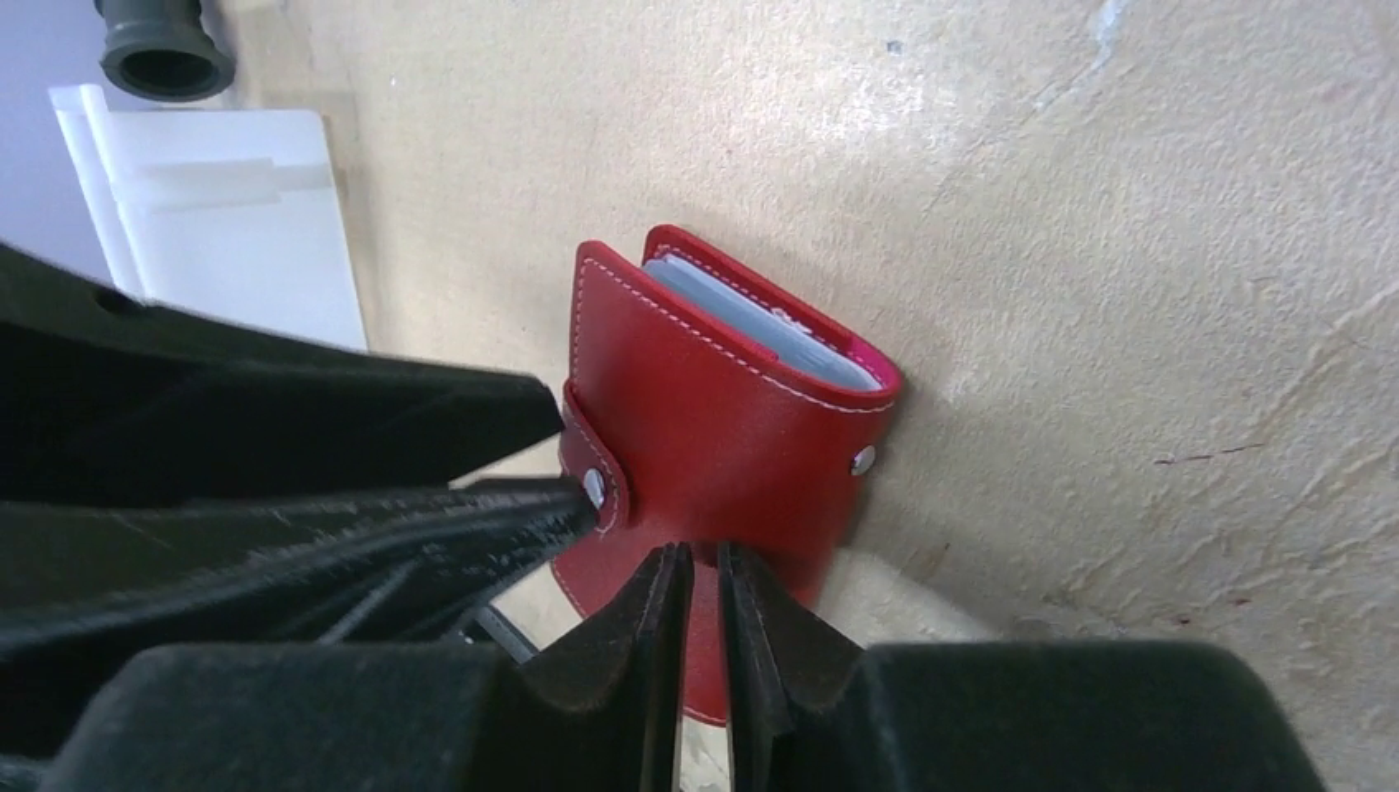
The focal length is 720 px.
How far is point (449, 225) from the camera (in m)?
0.25
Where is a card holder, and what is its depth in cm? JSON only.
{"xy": [731, 396], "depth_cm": 13.7}
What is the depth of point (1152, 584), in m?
0.11
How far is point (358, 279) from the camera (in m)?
0.33
